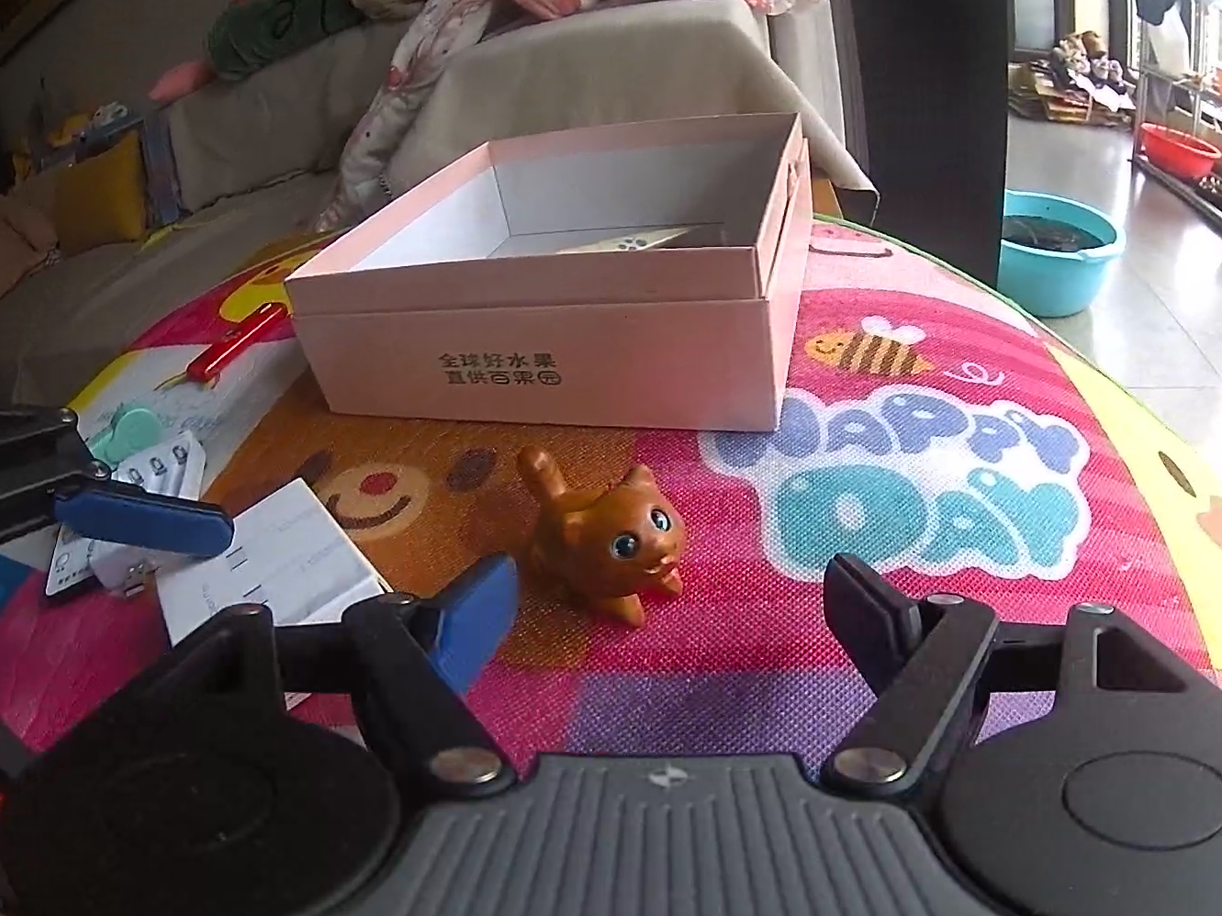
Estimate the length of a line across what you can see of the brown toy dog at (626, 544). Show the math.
Actual size ≈ 3.7 cm
Endpoints: (535, 528), (681, 554)
Size in the image = √((681 - 535)² + (554 - 528)²) = 148 px
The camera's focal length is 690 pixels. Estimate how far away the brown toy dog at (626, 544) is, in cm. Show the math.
Depth = focal length × actual size / size in the image = 690 × 3.7 / 148 = 17.2 cm
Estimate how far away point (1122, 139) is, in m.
2.310
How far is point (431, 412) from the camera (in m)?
0.267
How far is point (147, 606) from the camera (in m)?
0.197
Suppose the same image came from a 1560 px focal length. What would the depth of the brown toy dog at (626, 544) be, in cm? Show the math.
Depth = focal length × actual size / size in the image = 1560 × 3.7 / 148 = 39.0 cm
